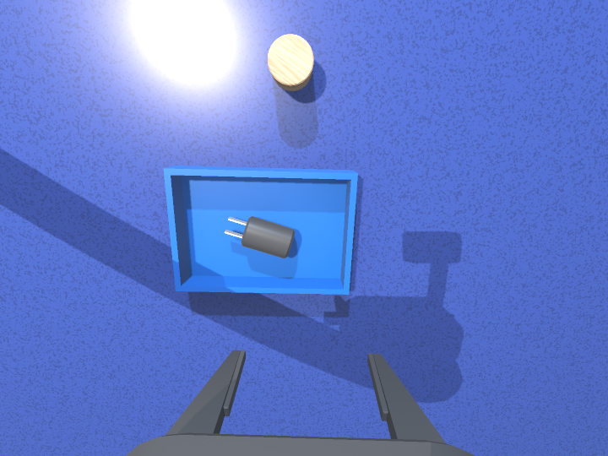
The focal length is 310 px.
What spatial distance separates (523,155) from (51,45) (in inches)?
16.18

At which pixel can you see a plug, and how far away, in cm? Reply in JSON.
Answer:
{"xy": [265, 236], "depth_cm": 27.1}

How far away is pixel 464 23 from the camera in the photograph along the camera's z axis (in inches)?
9.87

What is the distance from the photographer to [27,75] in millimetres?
258

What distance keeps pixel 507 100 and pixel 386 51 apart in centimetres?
11.3

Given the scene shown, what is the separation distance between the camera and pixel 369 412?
36.2 centimetres

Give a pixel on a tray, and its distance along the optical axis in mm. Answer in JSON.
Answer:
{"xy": [268, 201], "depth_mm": 287}

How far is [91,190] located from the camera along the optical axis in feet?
0.938

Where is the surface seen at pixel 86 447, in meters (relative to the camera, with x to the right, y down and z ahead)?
(-0.259, 0.262, 0.373)

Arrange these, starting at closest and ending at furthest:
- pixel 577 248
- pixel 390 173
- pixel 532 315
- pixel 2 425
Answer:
1. pixel 390 173
2. pixel 577 248
3. pixel 532 315
4. pixel 2 425

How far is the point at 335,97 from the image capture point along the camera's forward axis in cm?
26.5

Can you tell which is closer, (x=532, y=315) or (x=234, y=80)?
(x=234, y=80)

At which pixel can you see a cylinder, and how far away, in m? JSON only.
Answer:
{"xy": [290, 62], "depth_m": 0.228}

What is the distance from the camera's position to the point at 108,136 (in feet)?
0.894

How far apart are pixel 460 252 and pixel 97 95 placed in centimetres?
35.7

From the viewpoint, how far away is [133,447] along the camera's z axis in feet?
1.225

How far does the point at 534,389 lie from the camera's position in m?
0.355

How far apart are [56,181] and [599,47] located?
479mm

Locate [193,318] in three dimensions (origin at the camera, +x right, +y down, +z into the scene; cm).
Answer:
(-11.4, 9.4, 32.5)

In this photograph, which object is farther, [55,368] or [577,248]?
[55,368]
